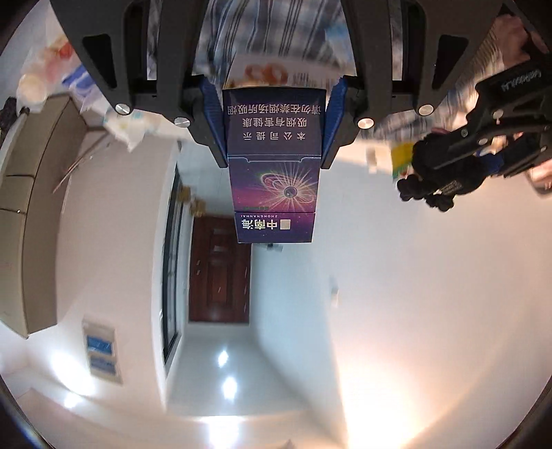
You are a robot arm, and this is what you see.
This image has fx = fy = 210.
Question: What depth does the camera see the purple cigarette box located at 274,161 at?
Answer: 0.3 feet

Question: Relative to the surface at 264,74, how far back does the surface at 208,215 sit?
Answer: 12.5 feet

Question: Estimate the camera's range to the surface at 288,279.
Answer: 7.3 feet

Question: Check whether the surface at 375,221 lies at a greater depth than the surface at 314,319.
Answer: No

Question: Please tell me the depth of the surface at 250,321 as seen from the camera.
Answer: 12.6 feet

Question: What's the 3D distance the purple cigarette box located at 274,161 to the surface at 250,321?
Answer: 14.1 feet

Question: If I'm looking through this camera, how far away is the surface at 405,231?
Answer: 2.9 feet

